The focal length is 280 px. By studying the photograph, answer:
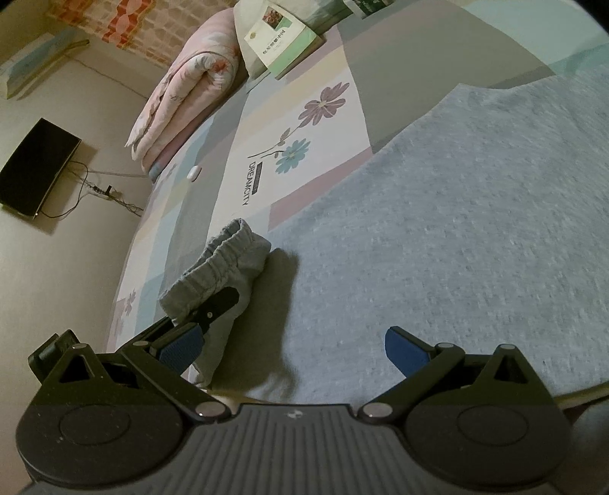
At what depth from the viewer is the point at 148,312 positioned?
0.66 metres

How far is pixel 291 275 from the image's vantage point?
0.31m

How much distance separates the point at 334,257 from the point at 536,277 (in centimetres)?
18.3

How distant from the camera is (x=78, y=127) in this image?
154.6cm

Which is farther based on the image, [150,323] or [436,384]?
[150,323]

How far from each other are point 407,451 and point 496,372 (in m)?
0.04

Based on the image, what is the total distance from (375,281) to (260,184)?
0.967 feet

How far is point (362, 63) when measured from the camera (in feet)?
1.26

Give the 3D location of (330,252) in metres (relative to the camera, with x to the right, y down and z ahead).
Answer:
(0.034, -0.009, 0.279)

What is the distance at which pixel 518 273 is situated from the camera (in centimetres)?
14.5

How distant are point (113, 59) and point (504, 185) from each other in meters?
3.23

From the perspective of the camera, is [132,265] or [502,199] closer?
[502,199]

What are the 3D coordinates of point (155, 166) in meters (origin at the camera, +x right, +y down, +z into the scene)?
(-0.760, -0.518, 1.343)

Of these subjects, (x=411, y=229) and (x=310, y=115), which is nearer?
(x=411, y=229)

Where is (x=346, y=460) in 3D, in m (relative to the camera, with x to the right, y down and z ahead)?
(0.009, 0.036, 0.041)

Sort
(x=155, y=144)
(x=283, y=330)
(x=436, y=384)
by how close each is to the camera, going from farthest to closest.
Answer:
1. (x=155, y=144)
2. (x=283, y=330)
3. (x=436, y=384)

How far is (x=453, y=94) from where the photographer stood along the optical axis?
21.4cm

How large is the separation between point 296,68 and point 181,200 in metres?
0.49

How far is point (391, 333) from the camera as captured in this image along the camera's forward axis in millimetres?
122

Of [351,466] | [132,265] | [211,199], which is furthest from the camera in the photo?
[132,265]

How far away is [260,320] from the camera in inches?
12.54

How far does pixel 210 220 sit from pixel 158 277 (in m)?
0.27

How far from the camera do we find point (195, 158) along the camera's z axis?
0.86 metres
